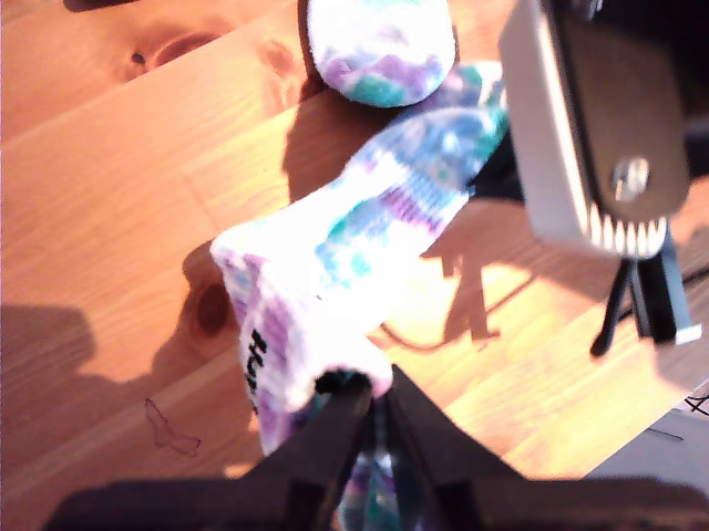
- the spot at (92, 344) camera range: 9.8 inches
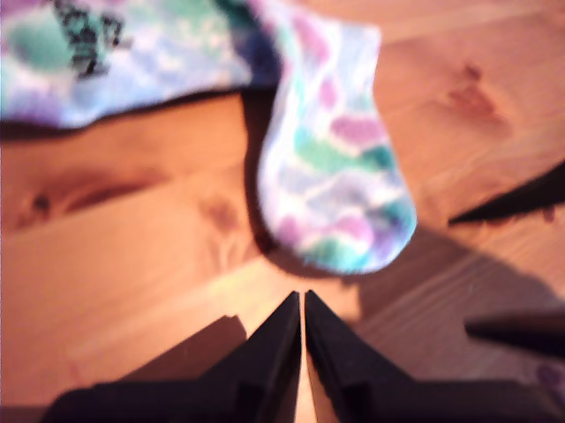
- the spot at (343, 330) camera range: 4.0 inches
